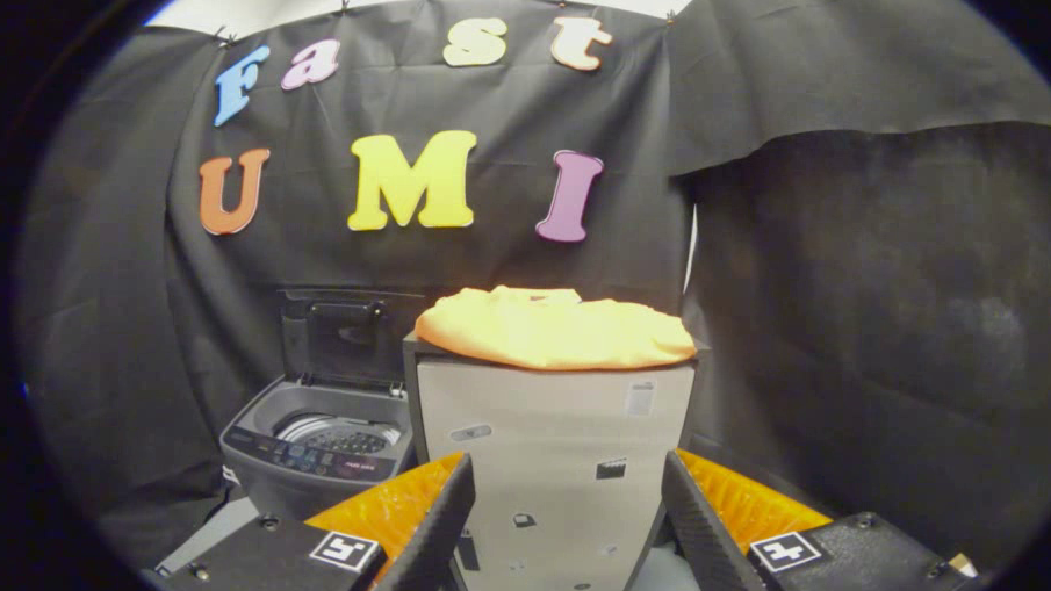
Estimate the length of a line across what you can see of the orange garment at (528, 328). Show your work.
Real size ~ 33.3 cm
Opposite edges: (417, 322), (690, 337)
Apparent size = sqrt((690 - 417)**2 + (337 - 322)**2) = 273 px
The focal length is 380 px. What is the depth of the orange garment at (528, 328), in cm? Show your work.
Distance = focal length * real size / apparent size = 380 * 33.3 / 273 = 46.4 cm
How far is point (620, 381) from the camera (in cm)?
42.0
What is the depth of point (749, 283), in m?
0.781
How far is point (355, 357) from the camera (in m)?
0.679
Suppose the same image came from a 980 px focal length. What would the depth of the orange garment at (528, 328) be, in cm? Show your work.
Distance = focal length * real size / apparent size = 980 * 33.3 / 273 = 119.5 cm
